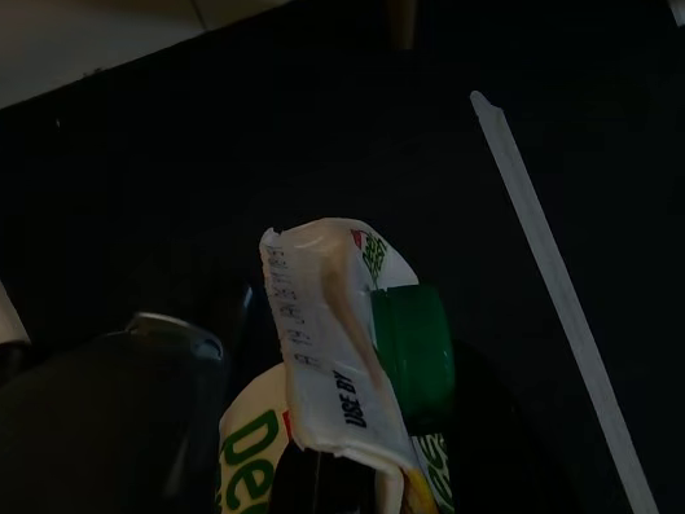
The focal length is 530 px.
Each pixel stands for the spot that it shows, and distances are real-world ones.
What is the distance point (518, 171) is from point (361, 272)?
0.635 metres

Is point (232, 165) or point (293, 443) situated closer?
point (293, 443)

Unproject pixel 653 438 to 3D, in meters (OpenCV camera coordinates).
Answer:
(0.424, 0.247, 0.678)

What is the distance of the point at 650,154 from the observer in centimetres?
67.6

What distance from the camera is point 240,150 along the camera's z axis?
0.666 metres

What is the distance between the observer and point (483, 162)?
67.2cm

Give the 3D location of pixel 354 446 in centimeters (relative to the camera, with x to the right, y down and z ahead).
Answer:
(0.2, 2.4, 6.4)

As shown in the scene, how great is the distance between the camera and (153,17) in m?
0.661

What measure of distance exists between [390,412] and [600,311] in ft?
2.285

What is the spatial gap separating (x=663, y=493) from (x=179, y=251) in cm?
72.6

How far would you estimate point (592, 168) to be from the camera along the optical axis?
2.211 feet

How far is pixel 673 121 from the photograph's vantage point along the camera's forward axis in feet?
2.225

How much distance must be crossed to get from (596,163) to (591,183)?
27mm

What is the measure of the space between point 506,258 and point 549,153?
14.9 cm

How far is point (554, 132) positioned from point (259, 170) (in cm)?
38.8

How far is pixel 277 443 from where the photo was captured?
99 millimetres

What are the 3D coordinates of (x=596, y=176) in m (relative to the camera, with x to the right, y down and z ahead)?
(0.339, -0.107, 0.674)

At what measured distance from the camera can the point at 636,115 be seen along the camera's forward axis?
0.675 metres

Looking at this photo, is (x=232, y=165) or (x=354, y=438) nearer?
(x=354, y=438)

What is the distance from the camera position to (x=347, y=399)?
0.223ft
